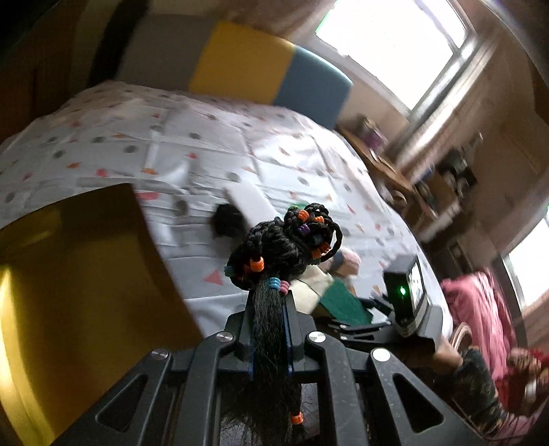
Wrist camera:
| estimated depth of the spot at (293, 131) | 0.669 m |
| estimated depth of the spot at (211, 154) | 0.427 m |
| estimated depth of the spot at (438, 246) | 1.975 m |
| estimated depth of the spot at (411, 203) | 1.699 m |
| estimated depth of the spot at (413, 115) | 1.257 m |
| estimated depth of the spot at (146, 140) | 0.359 m |
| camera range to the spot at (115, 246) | 0.221 m |
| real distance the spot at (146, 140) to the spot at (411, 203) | 2.131 m |
